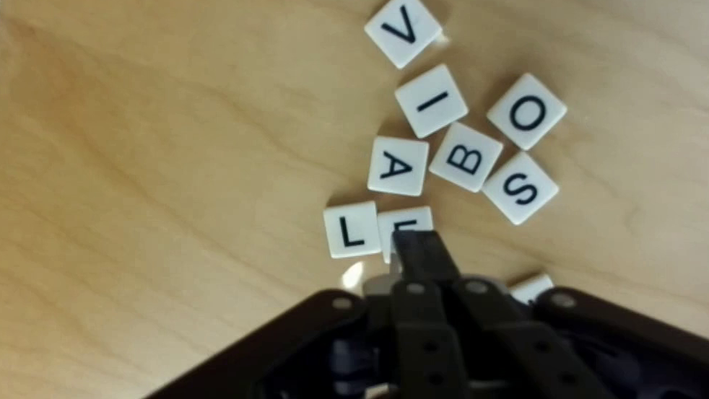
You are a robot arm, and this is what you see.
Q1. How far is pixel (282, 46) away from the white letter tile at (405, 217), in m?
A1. Around 0.072 m, point to point.

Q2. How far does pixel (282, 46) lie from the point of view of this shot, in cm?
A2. That's 17.9 cm.

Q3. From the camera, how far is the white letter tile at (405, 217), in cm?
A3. I'd say 18.5 cm.

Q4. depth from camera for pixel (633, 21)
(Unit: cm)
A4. About 17.3 cm.

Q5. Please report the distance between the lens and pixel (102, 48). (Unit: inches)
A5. Roughly 7.2 in from the viewpoint.

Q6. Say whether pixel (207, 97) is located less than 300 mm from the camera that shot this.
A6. yes

